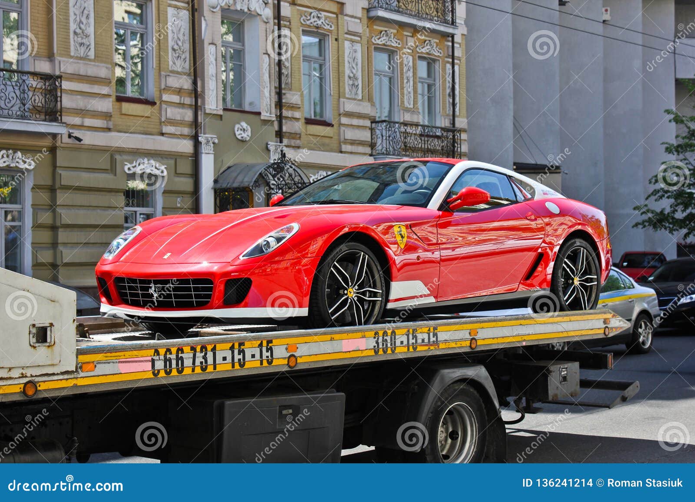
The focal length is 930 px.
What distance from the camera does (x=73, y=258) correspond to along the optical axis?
60.3 feet

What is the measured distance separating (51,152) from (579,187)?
24247 mm

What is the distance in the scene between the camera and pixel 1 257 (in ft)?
57.7

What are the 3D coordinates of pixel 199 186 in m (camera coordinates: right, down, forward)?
(-3.33, -1.47, 20.95)

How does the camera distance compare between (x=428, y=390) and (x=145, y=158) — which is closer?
(x=428, y=390)

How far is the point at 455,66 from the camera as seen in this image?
2842 centimetres

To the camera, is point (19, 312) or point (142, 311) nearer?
point (19, 312)

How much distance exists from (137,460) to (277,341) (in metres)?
2.12

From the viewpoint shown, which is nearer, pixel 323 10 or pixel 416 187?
pixel 416 187

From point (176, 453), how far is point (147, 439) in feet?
0.70

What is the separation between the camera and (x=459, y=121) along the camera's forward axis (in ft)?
94.1

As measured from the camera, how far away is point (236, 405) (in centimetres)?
534

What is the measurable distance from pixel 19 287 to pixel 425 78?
80.6 feet

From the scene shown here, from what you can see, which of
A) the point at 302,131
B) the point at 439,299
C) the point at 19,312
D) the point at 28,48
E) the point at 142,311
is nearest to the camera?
the point at 19,312

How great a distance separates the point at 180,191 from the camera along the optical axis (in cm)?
2077

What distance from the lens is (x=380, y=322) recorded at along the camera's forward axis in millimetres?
6801

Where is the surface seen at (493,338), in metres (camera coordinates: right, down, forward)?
(1.11, 0.67, 7.06)

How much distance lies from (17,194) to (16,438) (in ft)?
46.7

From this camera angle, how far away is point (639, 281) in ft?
73.7

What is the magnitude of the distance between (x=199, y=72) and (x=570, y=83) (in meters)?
20.0

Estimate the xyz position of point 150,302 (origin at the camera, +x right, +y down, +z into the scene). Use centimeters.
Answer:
(-128, 34, 602)

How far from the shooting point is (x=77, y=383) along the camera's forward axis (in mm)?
4293

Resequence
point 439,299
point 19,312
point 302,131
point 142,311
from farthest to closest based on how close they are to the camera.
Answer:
point 302,131
point 439,299
point 142,311
point 19,312
